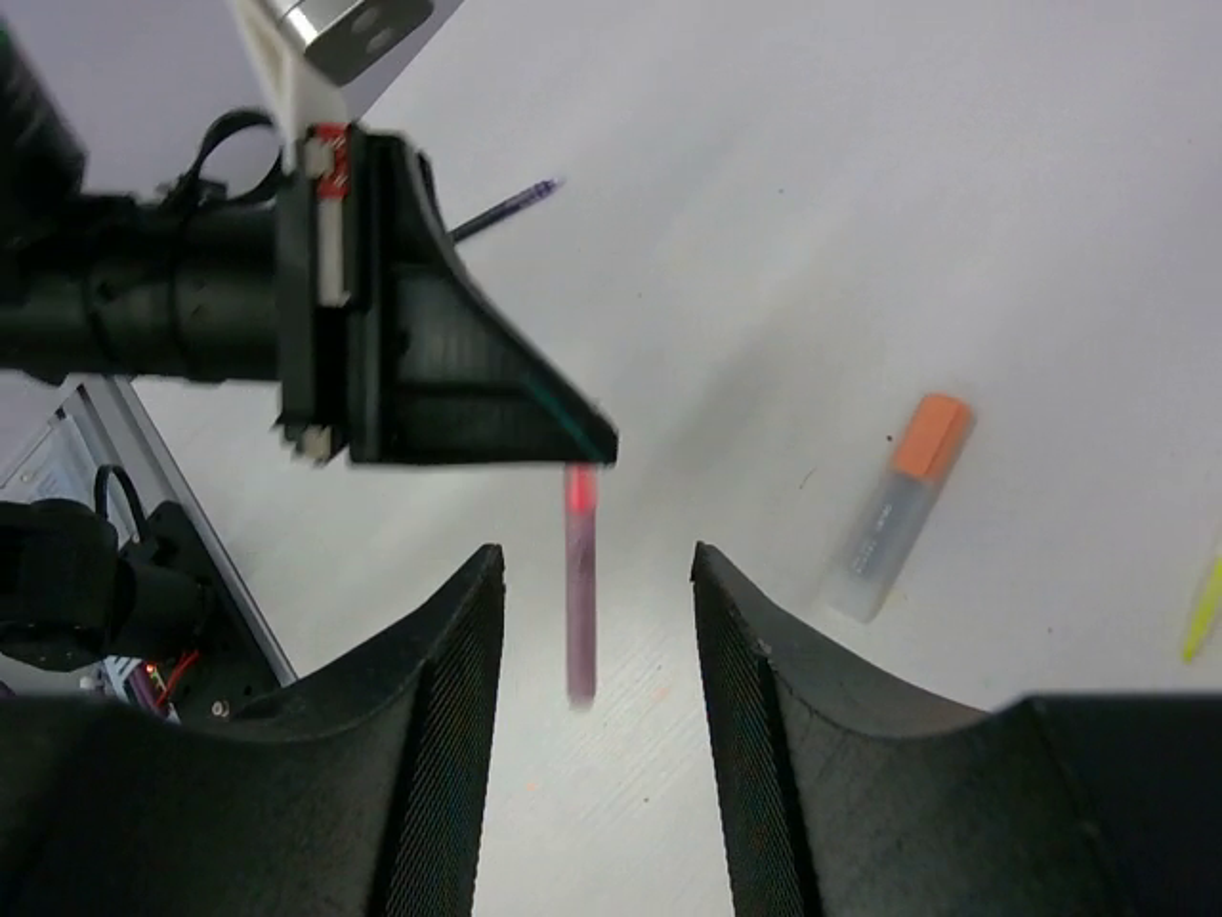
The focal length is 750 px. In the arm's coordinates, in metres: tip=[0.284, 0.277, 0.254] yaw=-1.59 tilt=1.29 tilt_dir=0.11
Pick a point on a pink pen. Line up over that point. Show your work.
Pink pen: at (579, 476)
Spot straight below the gripper: (799, 683)
Gap right in the picture ≈ -0.043 m
Gap up in the picture ≈ 0.056 m
Picture right, in the arm's axes = (cos(yaw), sin(yaw)) = (cos(-1.59), sin(-1.59)) = (-0.019, -1.000)
Picture up, in the arm's axes = (-sin(yaw), cos(yaw)) = (1.000, -0.019)
Move = gap right × picture right + gap up × picture up = -0.043 × (-0.019, -1.000) + 0.056 × (1.000, -0.019) = (0.057, 0.042) m
New position = tip + move = (0.284, 0.277) + (0.057, 0.042) = (0.341, 0.319) m
Distance to move = √(0.057² + 0.042²) = 0.071 m
Lined up before moving (within 0.02 m)? 0.071 ≥ 0.02, so no
